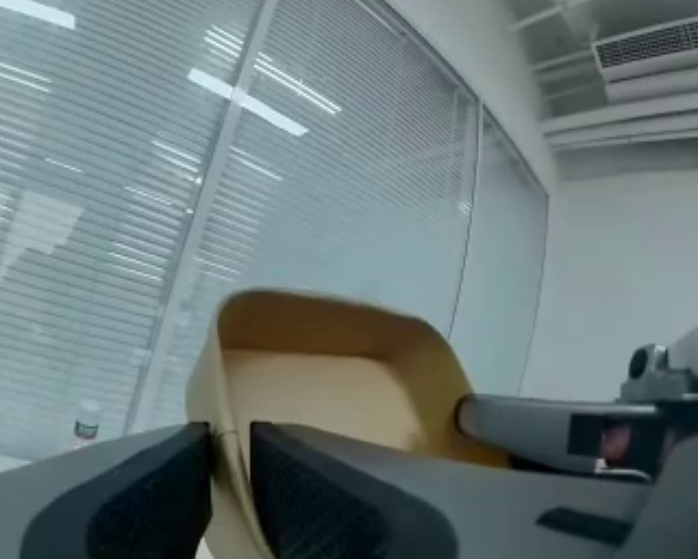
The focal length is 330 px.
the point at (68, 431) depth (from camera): 46.7 cm
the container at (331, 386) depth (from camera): 18.5 cm
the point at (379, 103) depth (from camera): 104.1 cm
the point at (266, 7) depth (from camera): 72.3 cm
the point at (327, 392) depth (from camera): 18.0 cm
